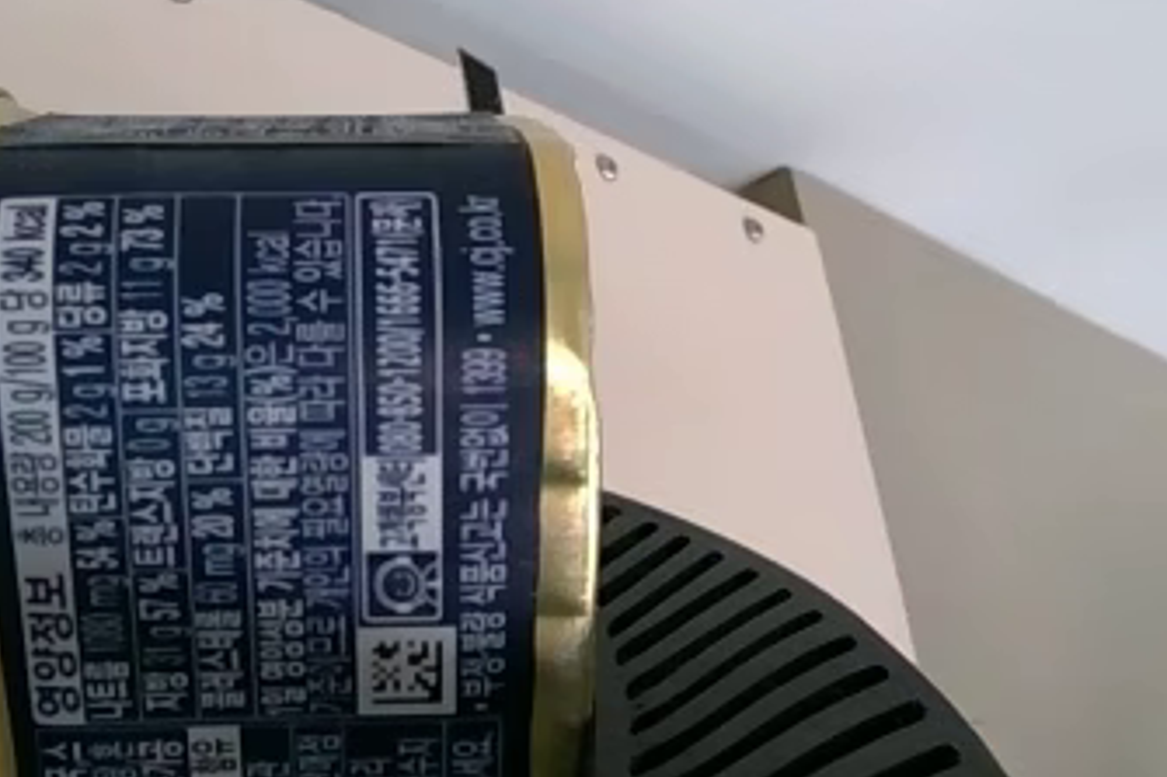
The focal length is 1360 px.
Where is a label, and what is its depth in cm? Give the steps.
Pixel: (252, 364)
Edges: (5, 662), (531, 662)
Apparent size = 531 - 5 = 526 px
Physical size ~ 3.6 cm
Depth = focal length * physical size / apparent size = 1360 * 3.6 / 526 = 9.3 cm
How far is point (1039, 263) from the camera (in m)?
1.00
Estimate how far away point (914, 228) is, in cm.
93.1
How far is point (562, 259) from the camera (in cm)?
9.0
